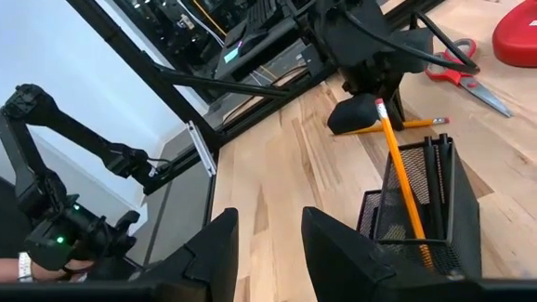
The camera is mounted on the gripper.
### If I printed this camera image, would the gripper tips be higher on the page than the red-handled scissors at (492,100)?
No.

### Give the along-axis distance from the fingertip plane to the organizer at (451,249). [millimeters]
Still 80 mm.

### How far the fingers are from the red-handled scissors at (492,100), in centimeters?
About 41.6 cm straight-line.

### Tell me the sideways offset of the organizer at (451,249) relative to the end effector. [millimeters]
For the organizer at (451,249): 133 mm right.

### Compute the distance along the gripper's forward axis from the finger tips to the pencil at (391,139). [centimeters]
18.0 cm.

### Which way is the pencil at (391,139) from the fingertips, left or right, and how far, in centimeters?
Something like 12.7 cm right.

